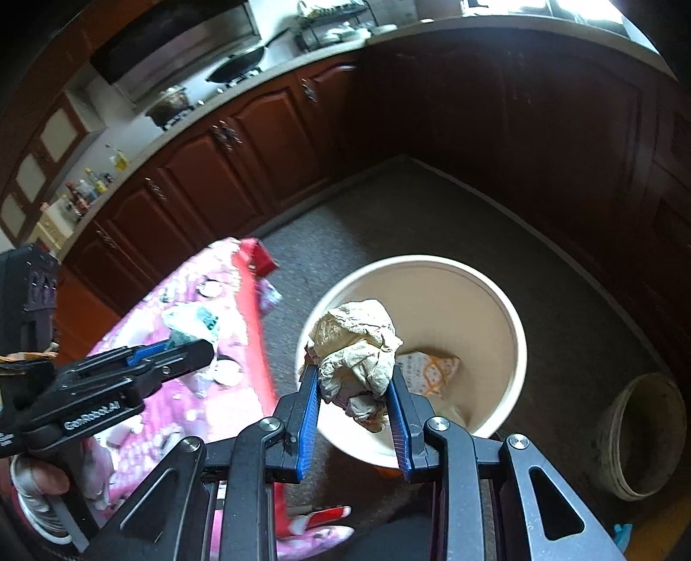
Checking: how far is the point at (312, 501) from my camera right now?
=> 23.2 inches
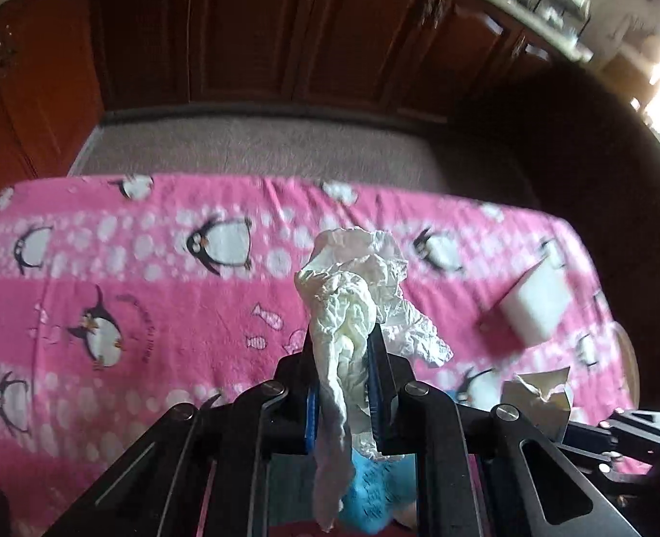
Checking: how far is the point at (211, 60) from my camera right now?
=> 31.6 inches
